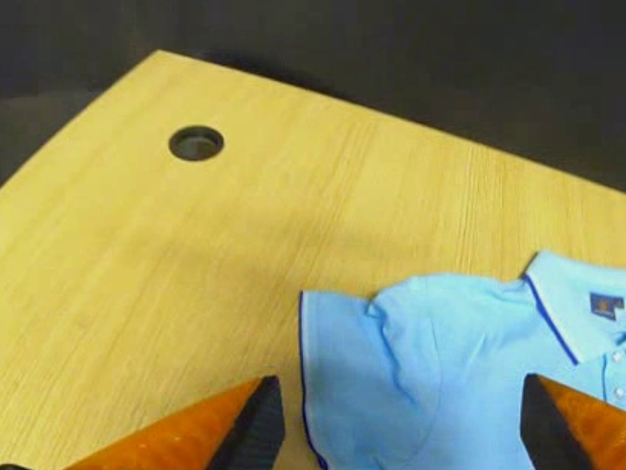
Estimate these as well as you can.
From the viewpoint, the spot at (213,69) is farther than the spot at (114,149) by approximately 0.111 metres.
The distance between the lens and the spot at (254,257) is 0.395 metres.
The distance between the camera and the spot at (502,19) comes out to 0.376 metres.
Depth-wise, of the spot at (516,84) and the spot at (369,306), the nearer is the spot at (369,306).
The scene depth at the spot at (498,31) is 0.390 metres.
